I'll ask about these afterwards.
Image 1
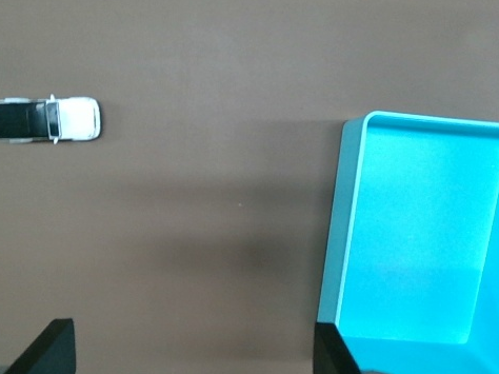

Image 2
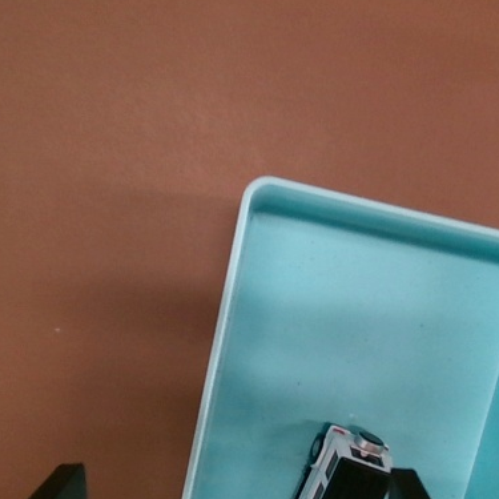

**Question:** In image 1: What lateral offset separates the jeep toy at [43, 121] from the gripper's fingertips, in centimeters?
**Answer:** 20.5 left

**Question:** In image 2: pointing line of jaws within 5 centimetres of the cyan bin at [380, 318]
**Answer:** No

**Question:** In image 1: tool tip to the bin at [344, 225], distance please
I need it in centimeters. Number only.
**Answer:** 33.4

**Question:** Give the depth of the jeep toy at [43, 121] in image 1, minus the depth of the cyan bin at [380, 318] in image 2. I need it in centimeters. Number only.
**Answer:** 9.6

